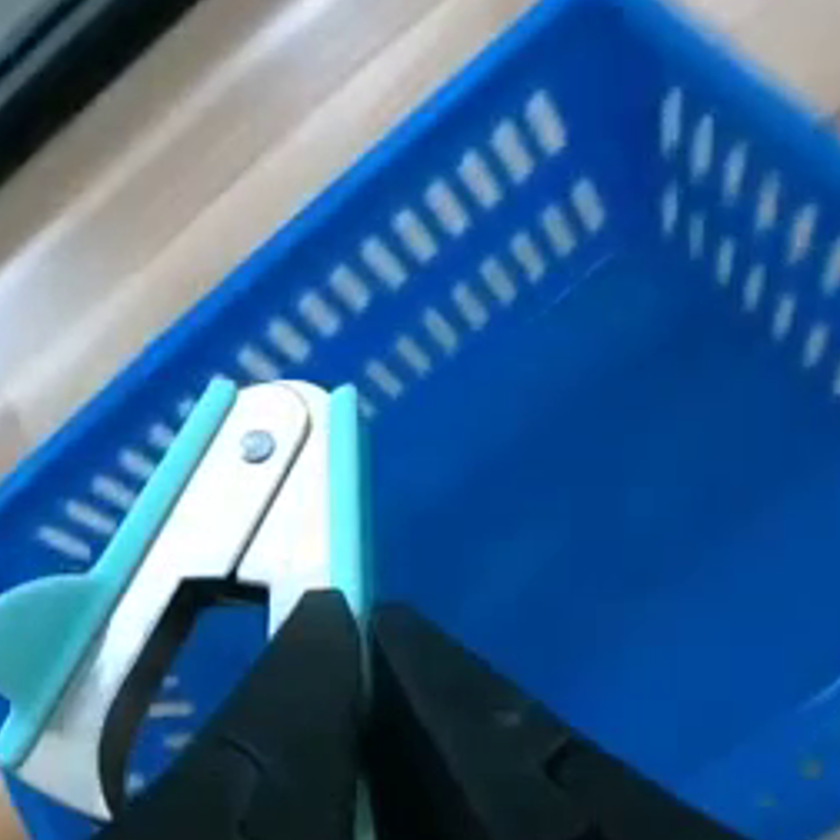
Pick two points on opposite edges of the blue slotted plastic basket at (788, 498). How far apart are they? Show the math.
Physical size ≈ 12.0 cm
Opposite edges: (287, 224), (825, 830)
Apparent size = √((825 - 287)² + (830 - 224)²) = 810 px
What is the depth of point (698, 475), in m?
0.20
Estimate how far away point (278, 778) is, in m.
0.07
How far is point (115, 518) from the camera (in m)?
0.20
